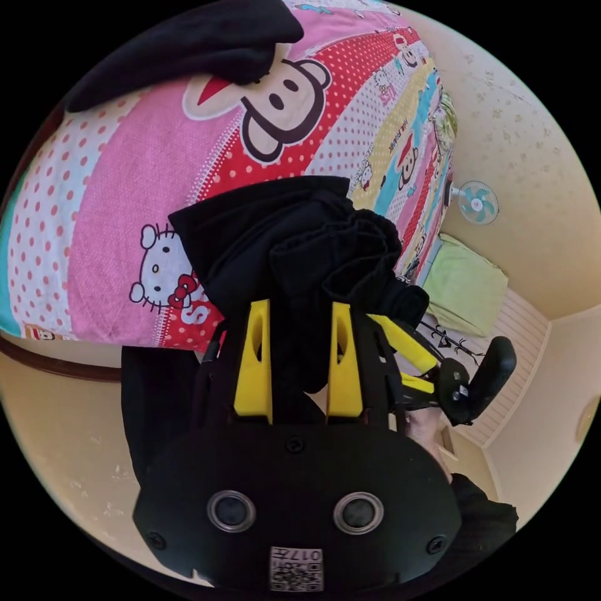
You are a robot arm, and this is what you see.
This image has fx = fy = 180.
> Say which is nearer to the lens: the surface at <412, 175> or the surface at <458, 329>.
the surface at <412, 175>
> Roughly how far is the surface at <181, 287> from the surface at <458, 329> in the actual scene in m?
about 2.526 m
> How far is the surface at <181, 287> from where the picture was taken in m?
about 0.159 m
